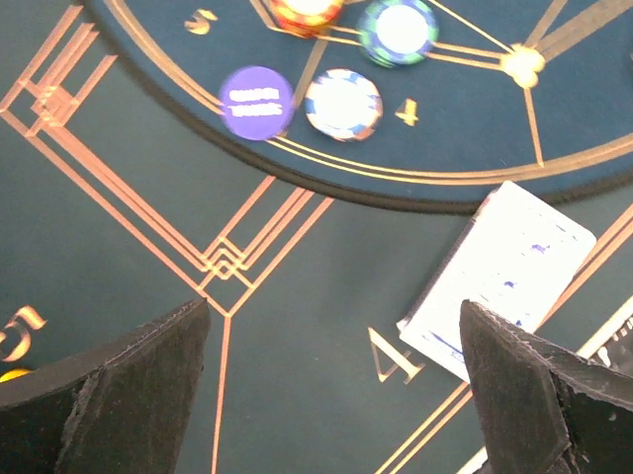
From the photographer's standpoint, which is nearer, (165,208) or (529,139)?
(529,139)

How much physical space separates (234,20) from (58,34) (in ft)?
0.415

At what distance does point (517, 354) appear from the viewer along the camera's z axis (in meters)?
0.092

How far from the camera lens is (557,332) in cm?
26.4

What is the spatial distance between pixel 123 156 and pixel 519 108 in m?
0.268

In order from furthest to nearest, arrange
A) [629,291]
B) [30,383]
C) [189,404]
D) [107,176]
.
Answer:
[107,176] > [629,291] > [189,404] > [30,383]

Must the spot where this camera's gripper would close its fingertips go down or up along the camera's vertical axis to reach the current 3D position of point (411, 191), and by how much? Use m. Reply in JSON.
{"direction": "up", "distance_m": 0.055}

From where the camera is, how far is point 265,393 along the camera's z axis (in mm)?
301

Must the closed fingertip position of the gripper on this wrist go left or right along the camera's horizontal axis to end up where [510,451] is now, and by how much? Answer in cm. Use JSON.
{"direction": "right", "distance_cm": 4.0}

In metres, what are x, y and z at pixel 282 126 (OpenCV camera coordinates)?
(-0.021, -0.072, 0.280)

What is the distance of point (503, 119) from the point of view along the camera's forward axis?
259 mm

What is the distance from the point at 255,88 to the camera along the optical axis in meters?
0.281

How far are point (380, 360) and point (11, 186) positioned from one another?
11.44 inches

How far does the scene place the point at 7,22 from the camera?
316mm

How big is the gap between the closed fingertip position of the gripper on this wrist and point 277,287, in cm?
15.0

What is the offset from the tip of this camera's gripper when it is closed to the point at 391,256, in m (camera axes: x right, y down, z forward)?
(0.044, -0.013, 0.131)

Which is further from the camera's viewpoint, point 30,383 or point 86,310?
point 86,310

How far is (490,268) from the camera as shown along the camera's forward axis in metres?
0.249

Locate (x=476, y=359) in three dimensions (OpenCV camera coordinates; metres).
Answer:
(0.048, 0.037, 0.124)

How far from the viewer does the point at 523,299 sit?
24.8cm

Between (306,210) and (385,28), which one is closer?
(385,28)

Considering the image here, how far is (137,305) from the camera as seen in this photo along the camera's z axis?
1.028 feet

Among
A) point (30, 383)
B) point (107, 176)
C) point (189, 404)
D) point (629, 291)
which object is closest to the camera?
point (30, 383)

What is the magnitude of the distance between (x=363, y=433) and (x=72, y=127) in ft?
0.965

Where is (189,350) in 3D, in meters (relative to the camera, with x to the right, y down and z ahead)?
(-0.038, 0.034, 0.132)

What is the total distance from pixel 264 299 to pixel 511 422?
217 mm

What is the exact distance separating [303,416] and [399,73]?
0.240 meters
